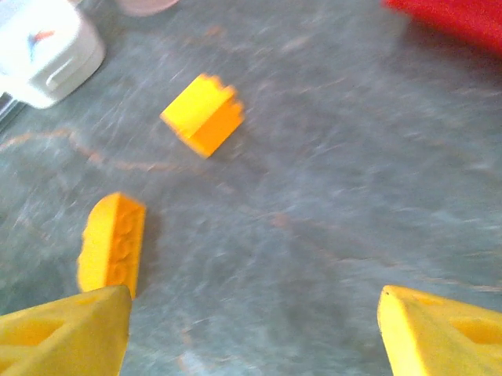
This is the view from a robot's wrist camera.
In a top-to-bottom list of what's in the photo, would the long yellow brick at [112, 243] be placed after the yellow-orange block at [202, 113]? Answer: yes
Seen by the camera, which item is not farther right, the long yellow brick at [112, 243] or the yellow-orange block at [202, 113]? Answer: the long yellow brick
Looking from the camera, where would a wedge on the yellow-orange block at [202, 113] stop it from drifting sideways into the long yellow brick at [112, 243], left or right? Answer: left
